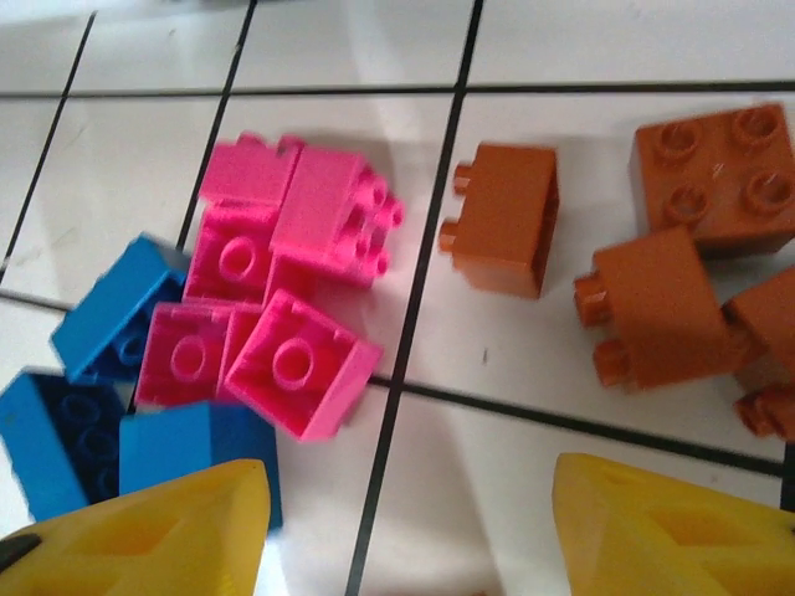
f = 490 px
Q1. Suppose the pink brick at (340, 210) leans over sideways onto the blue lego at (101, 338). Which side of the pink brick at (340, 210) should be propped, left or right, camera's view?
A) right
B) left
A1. B

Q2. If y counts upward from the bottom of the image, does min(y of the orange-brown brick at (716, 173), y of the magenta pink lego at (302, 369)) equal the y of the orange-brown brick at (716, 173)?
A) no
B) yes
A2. A

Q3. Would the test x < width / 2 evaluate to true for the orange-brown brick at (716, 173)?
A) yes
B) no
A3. B

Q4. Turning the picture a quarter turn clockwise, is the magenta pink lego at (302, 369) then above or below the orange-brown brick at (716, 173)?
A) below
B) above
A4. B

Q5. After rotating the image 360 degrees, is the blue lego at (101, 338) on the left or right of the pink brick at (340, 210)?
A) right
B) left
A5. B

